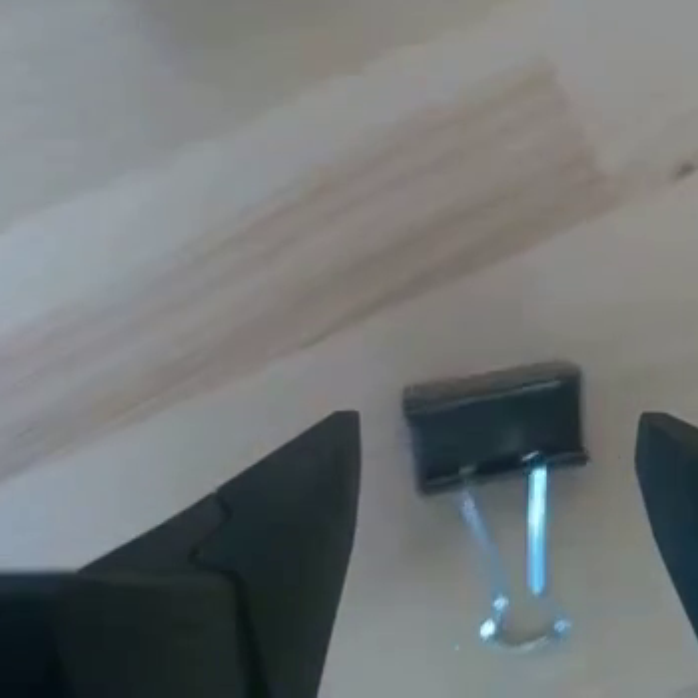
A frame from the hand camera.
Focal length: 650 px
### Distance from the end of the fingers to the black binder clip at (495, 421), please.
0.5 in.

